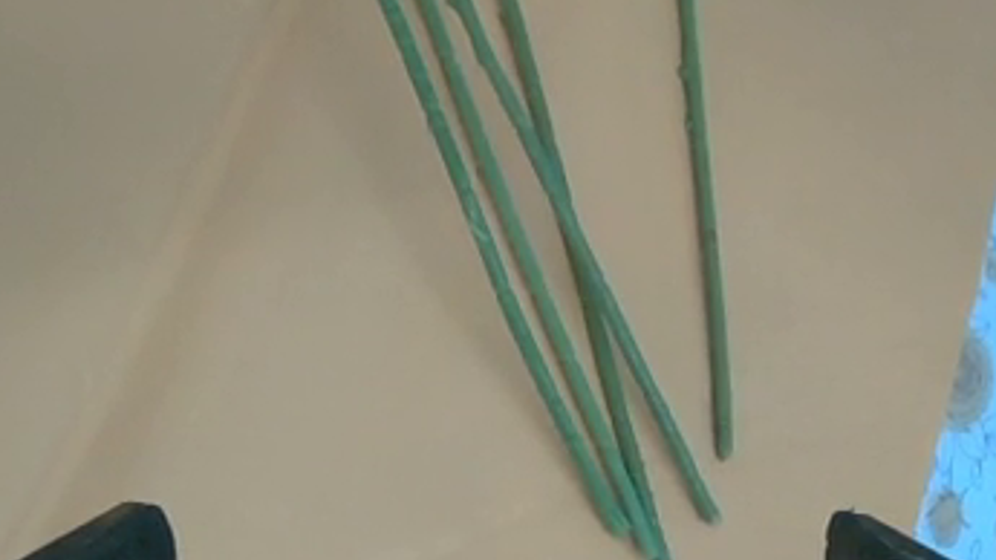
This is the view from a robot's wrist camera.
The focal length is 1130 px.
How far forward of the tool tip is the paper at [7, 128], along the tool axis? Roughly 150 millimetres ahead of the tips.
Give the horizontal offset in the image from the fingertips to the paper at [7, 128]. Roughly 124 millimetres to the left for the paper at [7, 128].
